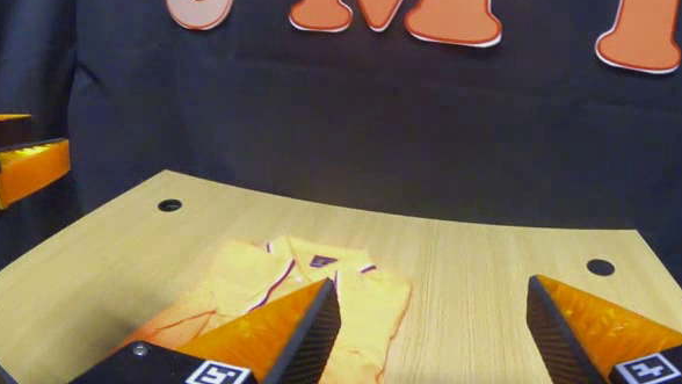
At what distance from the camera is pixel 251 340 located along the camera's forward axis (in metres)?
0.111

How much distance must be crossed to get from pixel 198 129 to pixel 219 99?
114 mm

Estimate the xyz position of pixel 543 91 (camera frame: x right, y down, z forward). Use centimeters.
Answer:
(32.0, -17.6, 50.7)

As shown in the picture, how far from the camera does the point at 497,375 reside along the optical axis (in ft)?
1.146

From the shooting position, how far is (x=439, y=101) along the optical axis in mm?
581

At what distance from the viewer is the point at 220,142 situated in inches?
31.69

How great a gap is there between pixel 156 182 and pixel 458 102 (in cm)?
72.1

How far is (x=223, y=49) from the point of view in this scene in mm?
672

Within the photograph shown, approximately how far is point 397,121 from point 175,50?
1.724ft

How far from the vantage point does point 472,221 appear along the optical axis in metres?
0.697

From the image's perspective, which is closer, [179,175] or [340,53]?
[340,53]

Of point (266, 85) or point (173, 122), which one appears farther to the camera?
point (173, 122)

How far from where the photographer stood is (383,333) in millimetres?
436

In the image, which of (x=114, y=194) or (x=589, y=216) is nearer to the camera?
(x=589, y=216)

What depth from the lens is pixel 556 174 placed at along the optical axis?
582 millimetres

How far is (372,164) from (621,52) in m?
0.496

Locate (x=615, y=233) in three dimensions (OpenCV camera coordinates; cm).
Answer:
(53.6, 12.4, 59.9)
